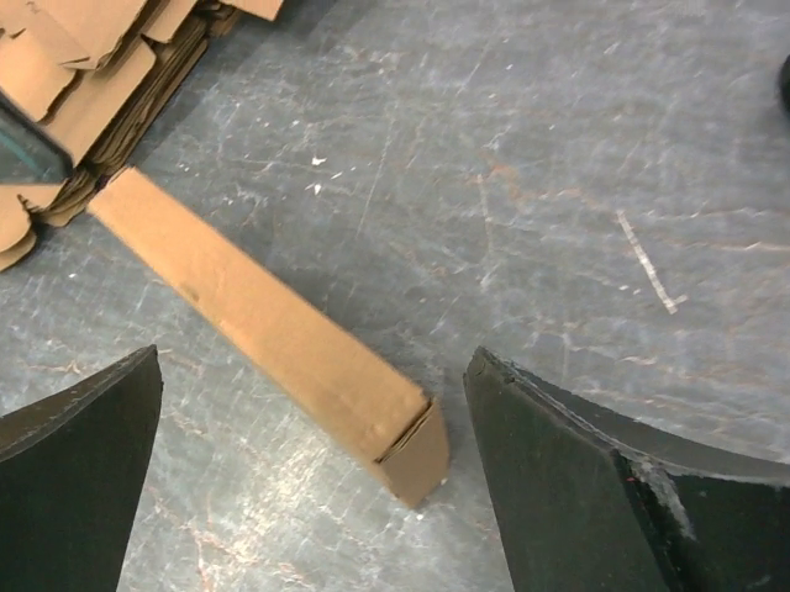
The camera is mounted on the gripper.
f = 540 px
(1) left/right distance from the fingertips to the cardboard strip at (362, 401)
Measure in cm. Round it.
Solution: Right: 2 centimetres
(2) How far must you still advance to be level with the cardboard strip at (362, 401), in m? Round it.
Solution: 0.01 metres
